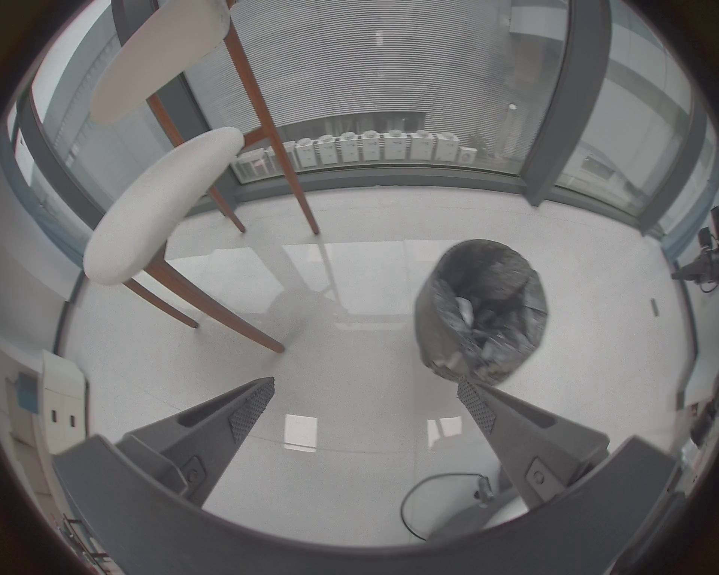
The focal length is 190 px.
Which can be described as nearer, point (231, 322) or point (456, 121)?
point (231, 322)

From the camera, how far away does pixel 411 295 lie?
54.1 cm

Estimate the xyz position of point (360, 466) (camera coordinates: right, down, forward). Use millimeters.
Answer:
(2, 415, 359)

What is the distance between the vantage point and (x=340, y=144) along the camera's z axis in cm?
69.3

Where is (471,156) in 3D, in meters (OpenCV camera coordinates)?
(0.501, -0.595, 0.694)

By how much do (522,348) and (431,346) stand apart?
0.145m

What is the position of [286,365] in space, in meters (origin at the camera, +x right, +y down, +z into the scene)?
(-0.194, 0.202, 0.477)

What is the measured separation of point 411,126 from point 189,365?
1.175 m

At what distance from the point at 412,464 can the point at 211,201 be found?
4.163 feet

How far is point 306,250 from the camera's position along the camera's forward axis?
635mm

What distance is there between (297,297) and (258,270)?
190 mm

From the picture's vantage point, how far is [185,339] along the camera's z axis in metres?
0.519

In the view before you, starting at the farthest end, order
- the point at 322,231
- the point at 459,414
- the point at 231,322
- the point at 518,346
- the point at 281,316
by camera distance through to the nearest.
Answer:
the point at 322,231, the point at 281,316, the point at 459,414, the point at 231,322, the point at 518,346

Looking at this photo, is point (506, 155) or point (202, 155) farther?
point (506, 155)

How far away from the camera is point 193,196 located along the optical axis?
177 mm

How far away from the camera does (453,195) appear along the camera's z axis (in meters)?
0.721

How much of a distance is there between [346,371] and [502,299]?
384 millimetres

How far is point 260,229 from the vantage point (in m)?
0.703

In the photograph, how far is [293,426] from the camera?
1.342ft

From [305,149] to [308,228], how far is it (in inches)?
14.84

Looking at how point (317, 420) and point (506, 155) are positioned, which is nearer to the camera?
point (317, 420)

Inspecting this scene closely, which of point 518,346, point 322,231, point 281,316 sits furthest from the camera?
point 322,231

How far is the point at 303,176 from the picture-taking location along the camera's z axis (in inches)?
30.25
